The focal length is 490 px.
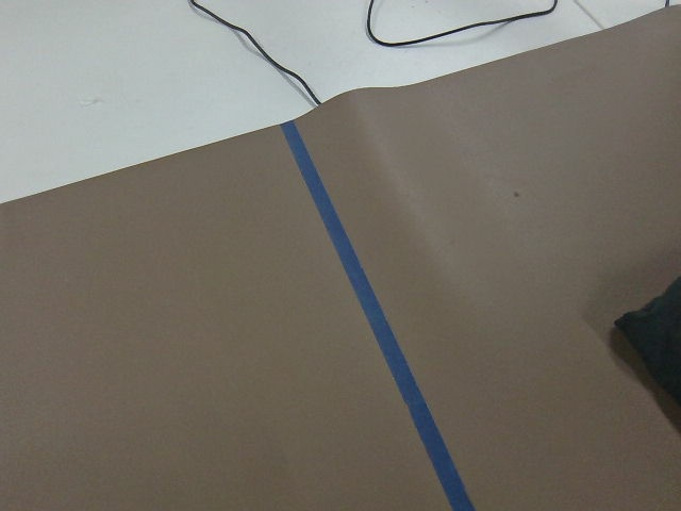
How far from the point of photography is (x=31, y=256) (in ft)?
0.996

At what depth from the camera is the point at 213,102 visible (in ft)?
1.667

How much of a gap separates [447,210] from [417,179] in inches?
1.18

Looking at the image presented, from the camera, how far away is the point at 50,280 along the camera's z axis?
0.296 meters

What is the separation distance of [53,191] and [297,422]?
223 mm

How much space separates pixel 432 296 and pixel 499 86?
0.184m

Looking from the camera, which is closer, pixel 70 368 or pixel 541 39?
pixel 70 368

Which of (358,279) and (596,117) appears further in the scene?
(596,117)

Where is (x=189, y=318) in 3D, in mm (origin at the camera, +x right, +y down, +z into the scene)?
(-87, 35, 284)

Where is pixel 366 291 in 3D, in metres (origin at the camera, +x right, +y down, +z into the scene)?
(0.015, 0.019, 0.291)

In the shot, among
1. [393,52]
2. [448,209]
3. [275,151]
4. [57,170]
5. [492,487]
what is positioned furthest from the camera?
[393,52]

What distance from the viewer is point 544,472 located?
0.244 metres

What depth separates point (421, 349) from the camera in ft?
0.901

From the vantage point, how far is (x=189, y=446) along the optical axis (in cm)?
25.1

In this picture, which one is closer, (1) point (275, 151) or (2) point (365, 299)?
(2) point (365, 299)

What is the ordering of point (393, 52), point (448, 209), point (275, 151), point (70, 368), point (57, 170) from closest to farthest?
point (70, 368), point (448, 209), point (275, 151), point (57, 170), point (393, 52)

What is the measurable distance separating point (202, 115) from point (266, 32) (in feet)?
0.463

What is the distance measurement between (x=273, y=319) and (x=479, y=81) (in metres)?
0.239

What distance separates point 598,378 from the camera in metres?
0.267

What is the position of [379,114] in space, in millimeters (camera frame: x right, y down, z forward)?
(28, -104, 357)

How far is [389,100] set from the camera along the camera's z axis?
1.194 feet

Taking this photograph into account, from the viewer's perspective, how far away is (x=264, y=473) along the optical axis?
0.804 ft

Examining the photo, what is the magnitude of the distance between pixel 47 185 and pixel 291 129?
258 millimetres
